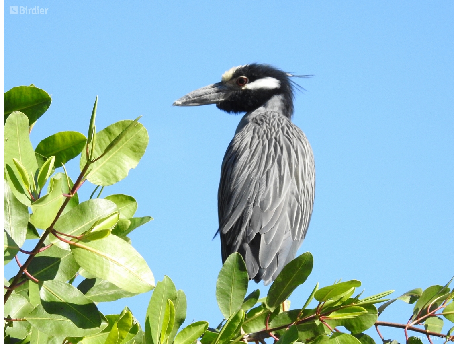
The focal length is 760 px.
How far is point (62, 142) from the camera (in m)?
1.275
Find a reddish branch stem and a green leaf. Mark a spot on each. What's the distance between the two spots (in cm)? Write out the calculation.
Reddish branch stem: at (46, 233), depth ≈ 116.6 cm
Green leaf: at (18, 153), depth ≈ 119.5 cm
Difference across the image ≈ 13.5 cm
Depth difference = 119.5 − 116.6 = 2.9 cm
Distance = √(difference across the image² + depth difference²) = √(13.5² + 2.9²) = 13.8 cm
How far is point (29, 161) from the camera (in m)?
1.200
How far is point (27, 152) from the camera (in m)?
1.200
